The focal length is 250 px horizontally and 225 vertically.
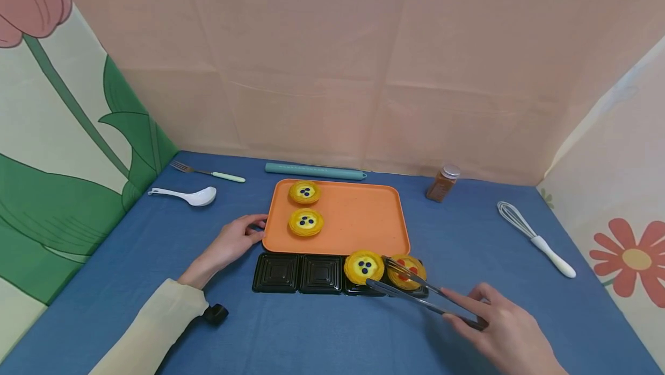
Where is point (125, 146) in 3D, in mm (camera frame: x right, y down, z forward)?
(-431, -94, 537)

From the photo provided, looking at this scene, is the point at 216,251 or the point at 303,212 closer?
the point at 216,251

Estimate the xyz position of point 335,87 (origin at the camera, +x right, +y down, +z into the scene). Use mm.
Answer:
(5, -227, 523)

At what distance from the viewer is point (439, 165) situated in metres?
0.688

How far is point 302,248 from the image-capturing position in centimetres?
51.1

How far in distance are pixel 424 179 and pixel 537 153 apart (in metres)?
0.275

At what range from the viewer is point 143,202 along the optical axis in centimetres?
57.7

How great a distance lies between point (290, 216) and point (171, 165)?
1.193 feet

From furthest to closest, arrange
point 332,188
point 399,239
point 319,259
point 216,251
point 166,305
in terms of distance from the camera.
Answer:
1. point 332,188
2. point 399,239
3. point 319,259
4. point 216,251
5. point 166,305

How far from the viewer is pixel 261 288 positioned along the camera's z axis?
0.456m

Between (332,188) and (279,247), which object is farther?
(332,188)

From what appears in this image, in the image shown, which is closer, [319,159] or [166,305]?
[166,305]

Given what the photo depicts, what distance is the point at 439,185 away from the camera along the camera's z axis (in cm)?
61.0

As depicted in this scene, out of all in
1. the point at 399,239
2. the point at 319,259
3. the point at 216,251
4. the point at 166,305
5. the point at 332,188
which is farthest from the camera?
the point at 332,188

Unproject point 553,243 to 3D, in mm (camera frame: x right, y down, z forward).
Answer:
(525, 148, 596)

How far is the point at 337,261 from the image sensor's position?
503 millimetres

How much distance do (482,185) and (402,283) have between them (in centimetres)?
46.2

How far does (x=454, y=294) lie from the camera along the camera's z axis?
0.377m

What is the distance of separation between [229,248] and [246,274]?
0.081 meters

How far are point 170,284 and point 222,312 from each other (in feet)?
0.310

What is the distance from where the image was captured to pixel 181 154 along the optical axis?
69.6cm

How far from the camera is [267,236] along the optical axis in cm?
52.6

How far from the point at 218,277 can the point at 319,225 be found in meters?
0.215
